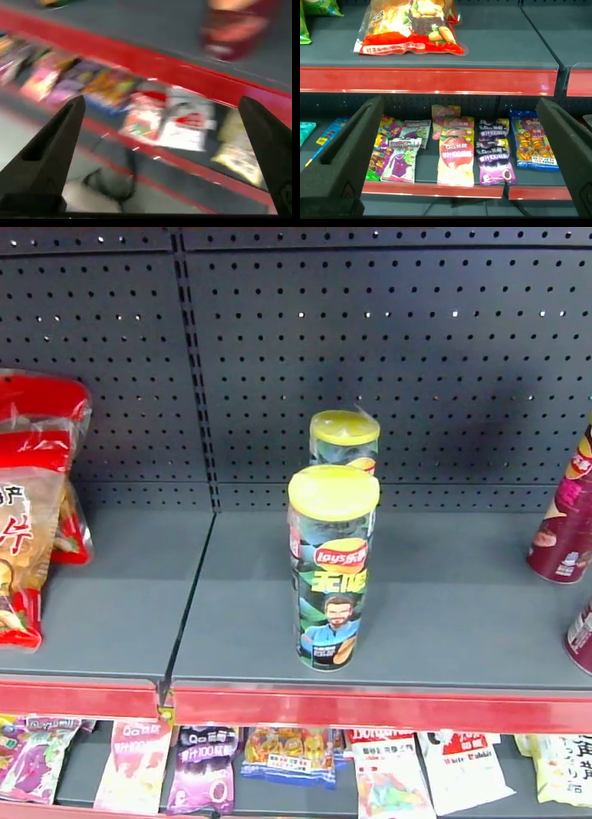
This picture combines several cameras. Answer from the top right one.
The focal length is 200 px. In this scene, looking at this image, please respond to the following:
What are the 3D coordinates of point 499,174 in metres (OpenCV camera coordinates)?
(0.162, 0.196, 0.597)

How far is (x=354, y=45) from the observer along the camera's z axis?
36.0cm

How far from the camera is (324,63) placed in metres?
0.32

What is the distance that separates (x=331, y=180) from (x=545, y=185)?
649 millimetres

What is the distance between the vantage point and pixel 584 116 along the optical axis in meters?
0.74

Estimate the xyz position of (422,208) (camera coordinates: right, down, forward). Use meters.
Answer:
(-0.107, 0.448, 0.889)

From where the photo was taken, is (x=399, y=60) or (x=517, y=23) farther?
(x=517, y=23)

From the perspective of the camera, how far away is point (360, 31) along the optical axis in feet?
1.12

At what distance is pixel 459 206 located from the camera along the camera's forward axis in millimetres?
895

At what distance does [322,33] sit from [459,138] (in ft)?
1.52

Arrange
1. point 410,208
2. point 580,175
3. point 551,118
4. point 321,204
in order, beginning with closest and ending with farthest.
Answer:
point 321,204, point 580,175, point 551,118, point 410,208

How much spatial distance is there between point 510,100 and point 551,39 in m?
0.38

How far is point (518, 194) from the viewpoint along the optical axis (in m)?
0.60

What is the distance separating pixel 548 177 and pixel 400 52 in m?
0.56

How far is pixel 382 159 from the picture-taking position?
636mm

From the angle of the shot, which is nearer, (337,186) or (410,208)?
(337,186)

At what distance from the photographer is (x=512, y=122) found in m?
0.71

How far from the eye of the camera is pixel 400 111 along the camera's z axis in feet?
2.58

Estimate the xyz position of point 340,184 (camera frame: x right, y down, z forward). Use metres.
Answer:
(-0.039, 0.028, 0.074)

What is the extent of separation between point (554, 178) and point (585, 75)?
416mm

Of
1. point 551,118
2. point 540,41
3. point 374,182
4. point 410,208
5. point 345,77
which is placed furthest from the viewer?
point 410,208

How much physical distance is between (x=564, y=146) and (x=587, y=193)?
2.3cm

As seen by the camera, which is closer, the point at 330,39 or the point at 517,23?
the point at 330,39
